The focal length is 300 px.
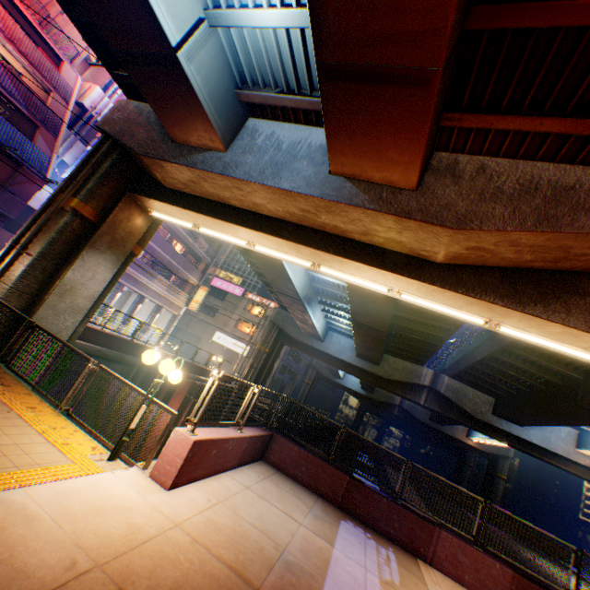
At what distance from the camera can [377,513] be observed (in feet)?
29.1

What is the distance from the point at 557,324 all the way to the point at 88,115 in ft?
108

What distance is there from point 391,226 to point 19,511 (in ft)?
25.1

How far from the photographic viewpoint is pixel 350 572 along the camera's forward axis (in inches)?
223

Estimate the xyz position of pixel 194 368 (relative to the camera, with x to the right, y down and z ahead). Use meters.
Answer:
(-8.03, 5.88, 23.69)

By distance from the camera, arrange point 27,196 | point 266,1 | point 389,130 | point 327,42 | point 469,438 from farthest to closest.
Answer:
point 469,438
point 27,196
point 266,1
point 389,130
point 327,42

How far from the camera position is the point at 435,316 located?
16203 millimetres

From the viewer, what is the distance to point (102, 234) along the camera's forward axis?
10.7m

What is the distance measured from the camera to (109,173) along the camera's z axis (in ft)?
34.6

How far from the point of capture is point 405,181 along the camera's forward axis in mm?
6641

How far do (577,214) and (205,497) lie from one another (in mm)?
9032

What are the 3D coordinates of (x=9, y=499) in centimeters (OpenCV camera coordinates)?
(-335, 240, 346)

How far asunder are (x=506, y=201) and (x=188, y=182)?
8.75 m

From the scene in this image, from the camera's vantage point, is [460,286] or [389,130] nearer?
[389,130]

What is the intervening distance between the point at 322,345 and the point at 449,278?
71.0 feet

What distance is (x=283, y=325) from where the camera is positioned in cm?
2978

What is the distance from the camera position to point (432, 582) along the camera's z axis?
7137 mm

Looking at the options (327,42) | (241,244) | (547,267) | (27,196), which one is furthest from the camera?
(27,196)

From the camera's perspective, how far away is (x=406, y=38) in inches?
169

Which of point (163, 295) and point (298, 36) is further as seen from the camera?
point (163, 295)

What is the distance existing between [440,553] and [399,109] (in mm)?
11130

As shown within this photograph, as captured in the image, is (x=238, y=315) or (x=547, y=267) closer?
(x=547, y=267)

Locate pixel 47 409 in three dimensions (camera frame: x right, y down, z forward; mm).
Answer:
(-5051, 2342, 6020)
